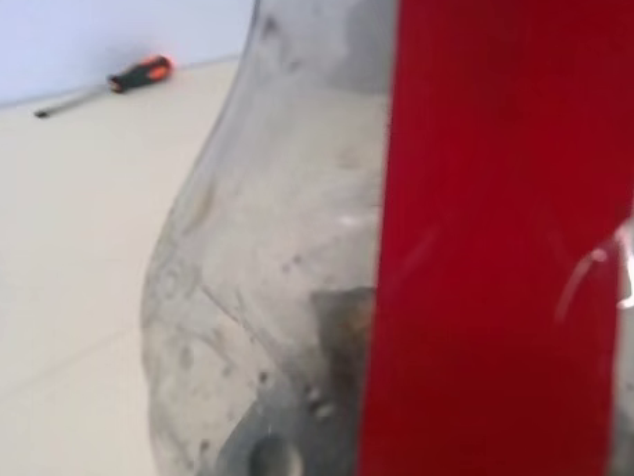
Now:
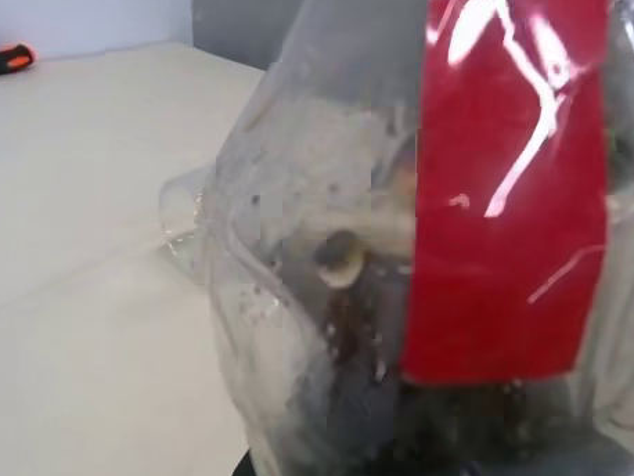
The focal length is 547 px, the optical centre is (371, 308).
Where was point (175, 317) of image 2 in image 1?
hidden
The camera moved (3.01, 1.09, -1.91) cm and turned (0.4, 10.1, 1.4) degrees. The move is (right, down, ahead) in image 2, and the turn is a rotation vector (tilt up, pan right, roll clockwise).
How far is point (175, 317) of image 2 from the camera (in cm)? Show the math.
In image 1: hidden, so can't triangulate
Estimated depth ≈ 32.0 cm
